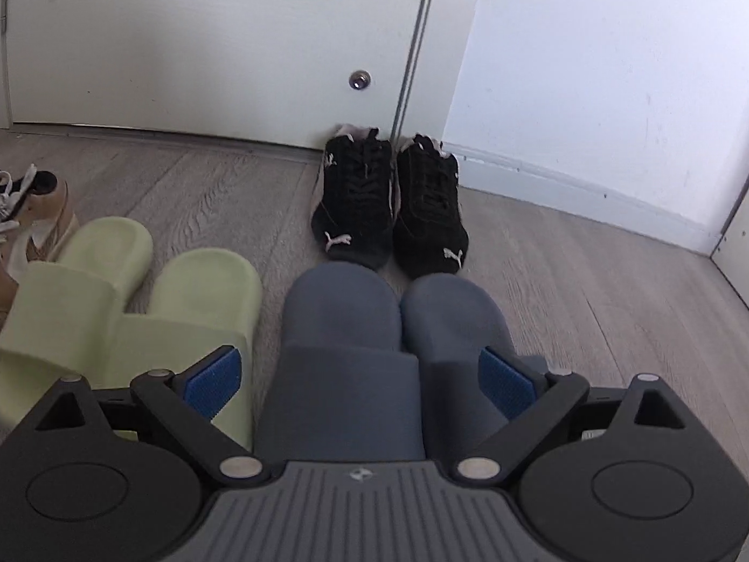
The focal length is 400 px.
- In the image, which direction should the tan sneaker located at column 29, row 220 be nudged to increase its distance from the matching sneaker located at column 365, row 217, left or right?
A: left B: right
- A
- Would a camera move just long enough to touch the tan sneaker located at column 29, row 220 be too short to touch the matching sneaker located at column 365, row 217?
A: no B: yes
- B
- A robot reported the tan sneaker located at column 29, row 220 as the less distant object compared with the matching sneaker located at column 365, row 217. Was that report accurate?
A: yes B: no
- A
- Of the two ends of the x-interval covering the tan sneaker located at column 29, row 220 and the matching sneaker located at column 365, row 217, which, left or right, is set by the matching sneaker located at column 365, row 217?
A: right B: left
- A
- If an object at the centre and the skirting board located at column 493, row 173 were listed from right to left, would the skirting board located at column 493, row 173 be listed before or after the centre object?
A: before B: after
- A
